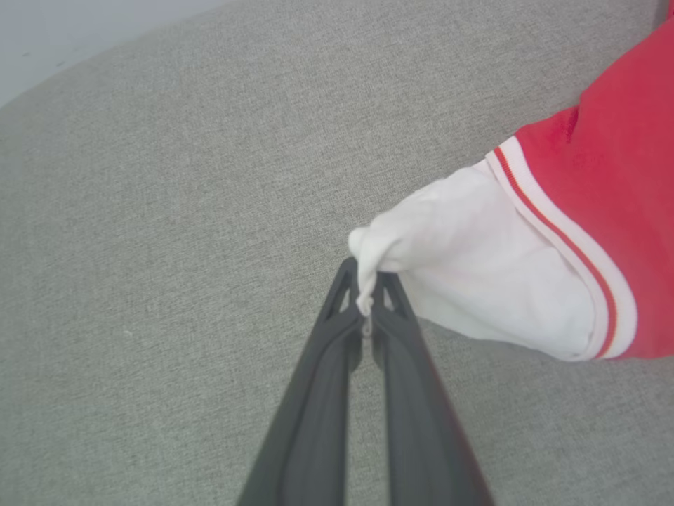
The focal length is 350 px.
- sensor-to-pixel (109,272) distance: 23.0cm
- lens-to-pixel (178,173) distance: 24.0cm
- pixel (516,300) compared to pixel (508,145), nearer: Pixel (516,300)
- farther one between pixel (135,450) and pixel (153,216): Pixel (153,216)
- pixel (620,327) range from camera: 12.4cm
